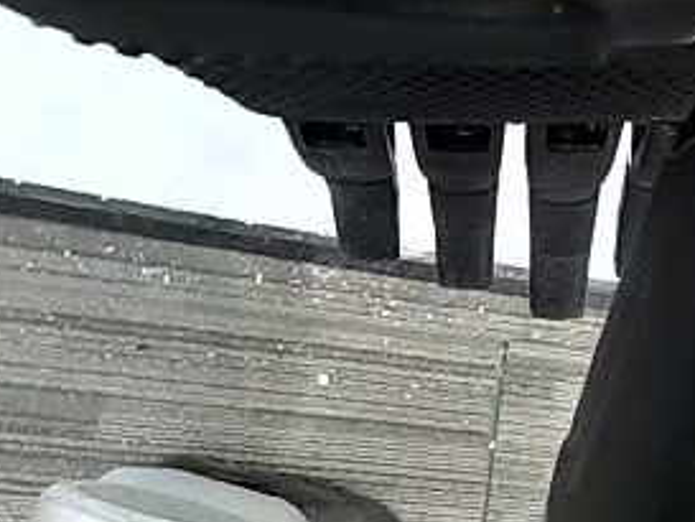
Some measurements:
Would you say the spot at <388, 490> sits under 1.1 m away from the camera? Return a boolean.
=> true
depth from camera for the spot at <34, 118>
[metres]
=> around 0.537 m
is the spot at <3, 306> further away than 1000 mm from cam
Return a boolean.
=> false
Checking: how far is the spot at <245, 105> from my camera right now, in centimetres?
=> around 9.0 cm
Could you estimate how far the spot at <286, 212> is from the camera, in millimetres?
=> around 585 mm
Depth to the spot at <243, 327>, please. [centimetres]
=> around 59.5 cm
